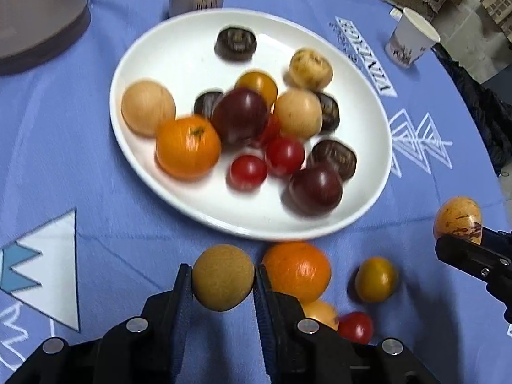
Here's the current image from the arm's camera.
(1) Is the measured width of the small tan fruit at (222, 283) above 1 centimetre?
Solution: Yep
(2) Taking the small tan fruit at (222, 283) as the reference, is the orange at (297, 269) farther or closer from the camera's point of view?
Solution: Farther
